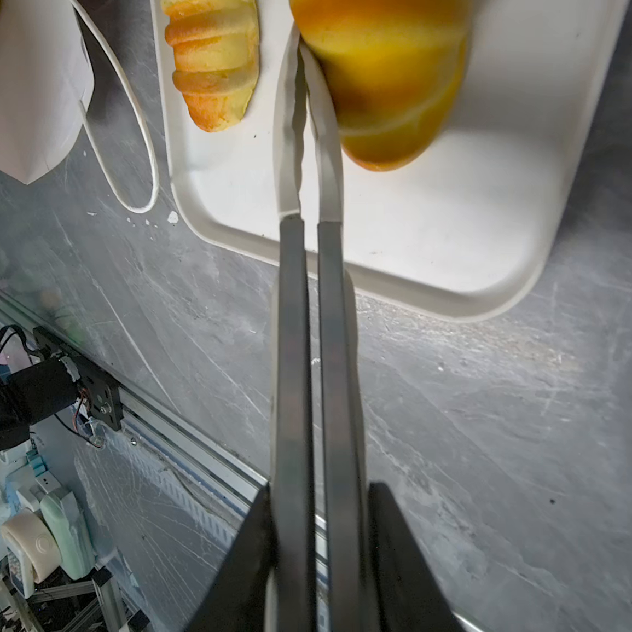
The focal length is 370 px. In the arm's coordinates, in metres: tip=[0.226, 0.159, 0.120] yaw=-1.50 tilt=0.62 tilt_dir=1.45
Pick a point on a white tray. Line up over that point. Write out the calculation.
White tray: at (427, 242)
Spot straight below the gripper: (450, 333)
Error right in the image ≈ -0.014 m
Error up in the image ≈ 0.041 m
Image right, in the arm's axes = (cos(yaw), sin(yaw)) = (cos(-1.50), sin(-1.50)) = (0.071, -0.997)
Image up, in the arm's axes = (-sin(yaw), cos(yaw)) = (0.997, 0.071)
Move = error right · image right + error up · image up = -0.014 · (0.071, -0.997) + 0.041 · (0.997, 0.071) = (0.040, 0.017) m
Goal = tip + move = (0.226, 0.159) + (0.040, 0.017) = (0.266, 0.176) m
Distance to move = √(0.040² + 0.017²) = 0.043 m
Lined up to begin with (within 0.02 m)? 0.043 ≥ 0.02, so no
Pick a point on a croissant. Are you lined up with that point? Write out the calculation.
Croissant: at (386, 61)
Spot straight below the gripper: (450, 333)
Error right in the image ≈ -0.017 m
Error up in the image ≈ 0.103 m
Image right, in the arm's axes = (cos(yaw), sin(yaw)) = (cos(-1.50), sin(-1.50)) = (0.071, -0.997)
Image up, in the arm's axes = (-sin(yaw), cos(yaw)) = (0.997, 0.071)
Move = error right · image right + error up · image up = -0.017 · (0.071, -0.997) + 0.103 · (0.997, 0.071) = (0.101, 0.024) m
Goal = tip + move = (0.226, 0.159) + (0.101, 0.024) = (0.327, 0.183) m
Distance to move = √(0.101² + 0.024²) = 0.104 m
Lined up (within 0.02 m)? 0.104 ≥ 0.02, so no
